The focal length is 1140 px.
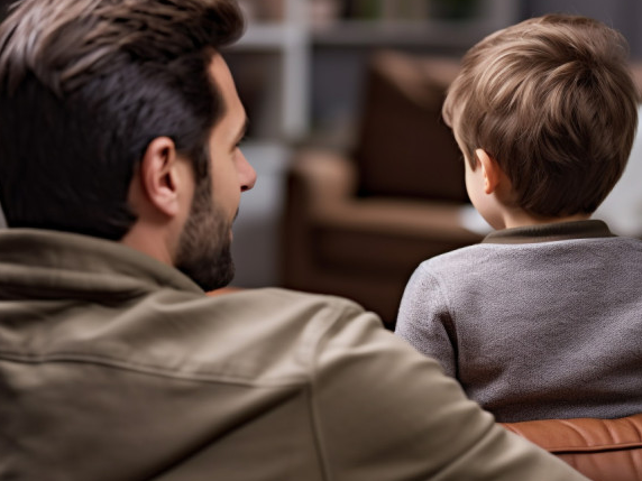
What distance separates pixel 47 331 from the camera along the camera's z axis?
32.5 inches

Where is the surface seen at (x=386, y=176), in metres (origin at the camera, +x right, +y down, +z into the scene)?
(0.23, -0.23, 4.07)

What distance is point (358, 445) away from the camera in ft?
2.58

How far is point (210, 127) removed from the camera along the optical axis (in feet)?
2.90

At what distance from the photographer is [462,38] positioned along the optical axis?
5.58m

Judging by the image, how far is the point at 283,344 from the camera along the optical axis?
795 mm

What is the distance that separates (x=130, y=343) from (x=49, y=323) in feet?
0.23

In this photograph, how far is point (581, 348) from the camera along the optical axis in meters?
1.11

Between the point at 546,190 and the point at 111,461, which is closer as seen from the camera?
the point at 111,461

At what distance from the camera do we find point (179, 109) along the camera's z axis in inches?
33.8

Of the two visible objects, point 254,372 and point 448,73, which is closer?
point 254,372

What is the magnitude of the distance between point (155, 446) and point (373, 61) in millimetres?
3455

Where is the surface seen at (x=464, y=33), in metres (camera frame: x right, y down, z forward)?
(0.70, -1.01, 5.55)

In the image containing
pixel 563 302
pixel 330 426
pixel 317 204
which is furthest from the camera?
pixel 317 204

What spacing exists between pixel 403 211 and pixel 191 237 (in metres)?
3.00

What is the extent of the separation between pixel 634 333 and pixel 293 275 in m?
2.98

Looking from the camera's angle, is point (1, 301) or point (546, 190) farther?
point (546, 190)

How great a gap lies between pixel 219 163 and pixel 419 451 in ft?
0.91

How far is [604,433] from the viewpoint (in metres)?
0.95

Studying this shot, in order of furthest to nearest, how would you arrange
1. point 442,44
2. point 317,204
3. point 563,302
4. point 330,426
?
point 442,44 → point 317,204 → point 563,302 → point 330,426

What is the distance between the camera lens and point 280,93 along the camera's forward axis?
4917mm

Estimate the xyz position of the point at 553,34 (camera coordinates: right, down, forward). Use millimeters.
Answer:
(239, -212, 1169)

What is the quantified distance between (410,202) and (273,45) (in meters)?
1.18
